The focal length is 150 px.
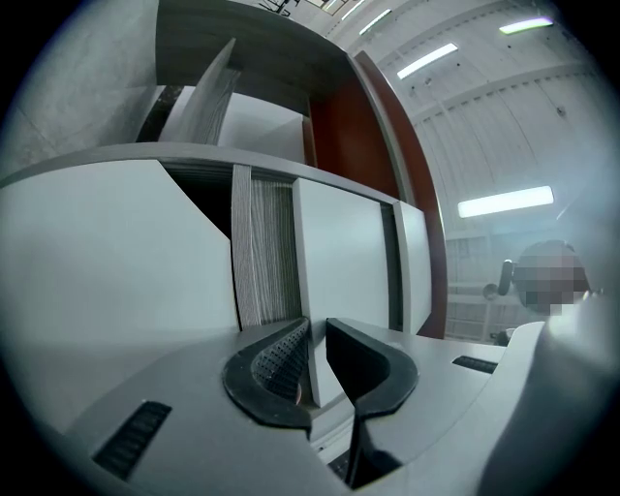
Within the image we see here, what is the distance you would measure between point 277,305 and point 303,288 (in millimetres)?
24

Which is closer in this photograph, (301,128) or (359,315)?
(359,315)

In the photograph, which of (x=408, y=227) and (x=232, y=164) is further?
(x=408, y=227)

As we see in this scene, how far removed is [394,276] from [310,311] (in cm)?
12.1

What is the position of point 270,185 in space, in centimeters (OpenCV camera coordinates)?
(-3.1, -4.3, 9.7)

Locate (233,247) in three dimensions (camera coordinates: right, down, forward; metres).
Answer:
(-0.043, 0.001, 0.073)

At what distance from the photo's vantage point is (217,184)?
0.090 metres

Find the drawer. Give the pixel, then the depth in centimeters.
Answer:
(339, 263), 12.2 centimeters

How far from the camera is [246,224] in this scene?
0.079 meters

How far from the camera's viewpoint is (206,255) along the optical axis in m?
0.064

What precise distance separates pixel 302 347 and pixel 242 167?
4.99 inches

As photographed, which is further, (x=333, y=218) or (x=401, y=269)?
(x=401, y=269)

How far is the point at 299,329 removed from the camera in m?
0.090

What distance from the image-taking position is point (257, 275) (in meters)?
0.085

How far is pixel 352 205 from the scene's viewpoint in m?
0.136

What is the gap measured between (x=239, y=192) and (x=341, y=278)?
9.9cm

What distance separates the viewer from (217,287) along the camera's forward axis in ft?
0.216

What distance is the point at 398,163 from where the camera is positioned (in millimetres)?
238
